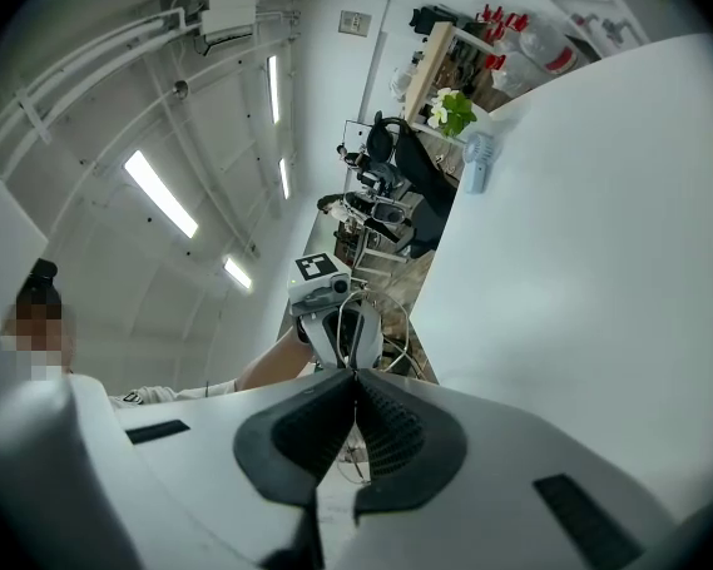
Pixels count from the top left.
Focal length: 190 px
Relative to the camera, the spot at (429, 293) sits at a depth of 49.6 centimetres.
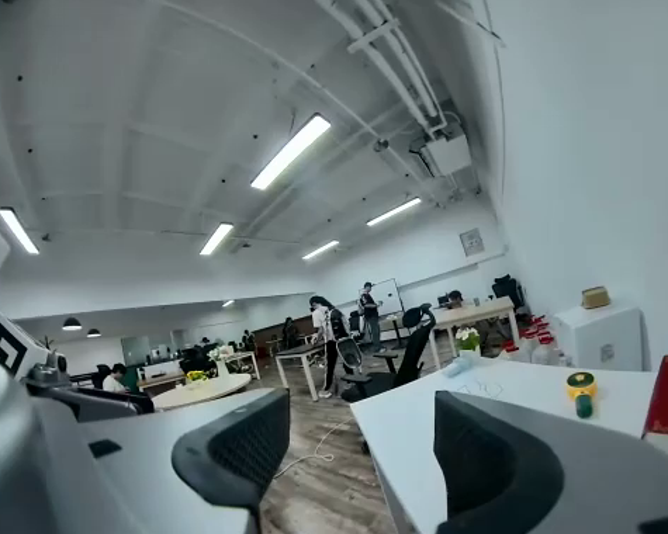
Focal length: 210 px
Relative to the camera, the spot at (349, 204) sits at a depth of 468.6 centimetres.
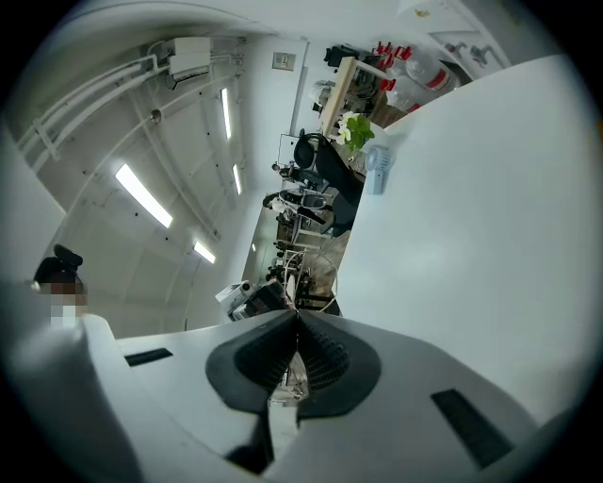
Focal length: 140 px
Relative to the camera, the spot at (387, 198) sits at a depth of 32.3 centimetres.
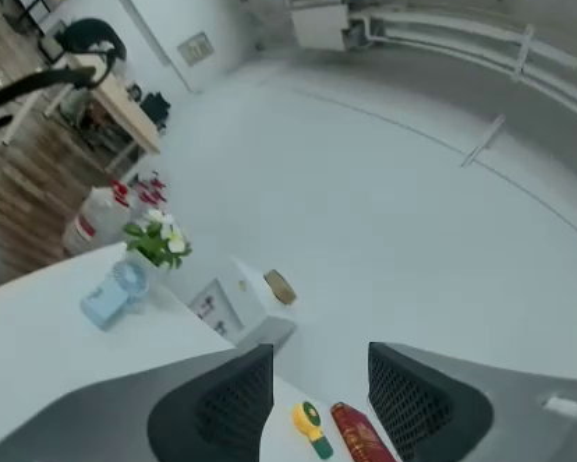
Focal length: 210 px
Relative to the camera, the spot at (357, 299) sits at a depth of 86.3 centimetres.
